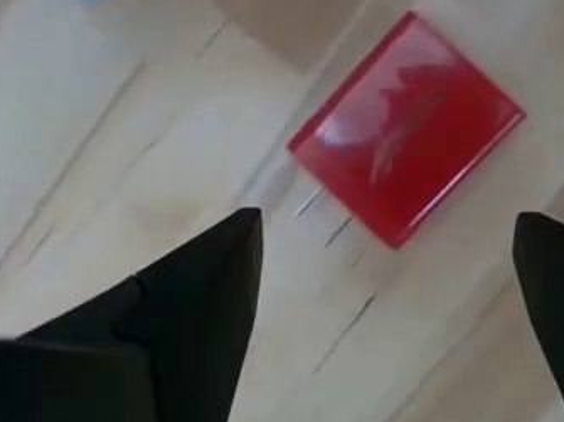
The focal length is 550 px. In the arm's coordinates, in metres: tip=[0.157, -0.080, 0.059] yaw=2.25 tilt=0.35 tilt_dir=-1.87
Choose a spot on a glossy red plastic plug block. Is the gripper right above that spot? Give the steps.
Glossy red plastic plug block: at (415, 118)
Where the gripper would land: (412, 187)
Error right in the picture: about 0.001 m
Error up in the picture: about 0.021 m
Picture right, in the arm's axes = (cos(yaw), sin(yaw)) = (cos(2.25), sin(2.25)) = (-0.628, 0.778)
Picture up, in the arm's axes = (-sin(yaw), cos(yaw)) = (-0.778, -0.628)
Move = error right * picture right + error up * picture up = 0.001 * (-0.628, 0.778) + 0.021 * (-0.778, -0.628) = (-0.017, -0.012) m
Goal = tip + move = (0.157, -0.080) + (-0.017, -0.012) = (0.140, -0.092) m
Length of the move = sqrt((-0.017)^2 + (-0.012)^2) = 0.021 m
Lined up (within 0.02 m)? 0.021 >= 0.02, so no
